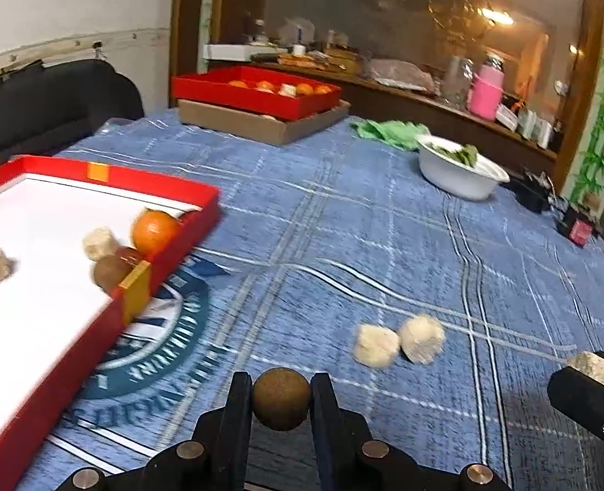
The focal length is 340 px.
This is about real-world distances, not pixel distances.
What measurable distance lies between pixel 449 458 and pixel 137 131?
0.549 m

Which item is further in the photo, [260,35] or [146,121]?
[260,35]

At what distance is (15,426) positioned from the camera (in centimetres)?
8.4

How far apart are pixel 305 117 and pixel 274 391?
488mm

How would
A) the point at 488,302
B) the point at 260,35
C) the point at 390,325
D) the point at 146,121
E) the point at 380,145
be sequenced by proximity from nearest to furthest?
the point at 390,325, the point at 488,302, the point at 146,121, the point at 380,145, the point at 260,35

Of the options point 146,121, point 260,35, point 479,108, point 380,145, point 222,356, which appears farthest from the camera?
point 260,35

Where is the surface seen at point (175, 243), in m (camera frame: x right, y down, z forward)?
(-0.081, -0.003, 0.211)

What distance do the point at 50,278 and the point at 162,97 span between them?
163.1 cm

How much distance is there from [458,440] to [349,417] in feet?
0.330

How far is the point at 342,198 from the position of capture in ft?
1.170

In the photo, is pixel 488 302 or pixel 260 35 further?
pixel 260 35

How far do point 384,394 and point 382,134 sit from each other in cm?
53.2

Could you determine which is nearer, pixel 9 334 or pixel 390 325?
pixel 9 334

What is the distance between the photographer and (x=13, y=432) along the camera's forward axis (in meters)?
0.082

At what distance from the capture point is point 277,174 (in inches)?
15.15

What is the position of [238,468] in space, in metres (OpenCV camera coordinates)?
(-0.015, 0.053, 0.068)

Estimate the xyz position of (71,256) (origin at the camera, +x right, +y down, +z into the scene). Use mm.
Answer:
(-161, 2, 202)

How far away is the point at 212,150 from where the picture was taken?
43.0cm

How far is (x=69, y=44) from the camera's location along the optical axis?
1.003m

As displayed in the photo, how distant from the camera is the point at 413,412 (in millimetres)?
157

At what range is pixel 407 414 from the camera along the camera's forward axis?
6.12 inches

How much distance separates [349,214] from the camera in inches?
12.98

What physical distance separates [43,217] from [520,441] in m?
0.390
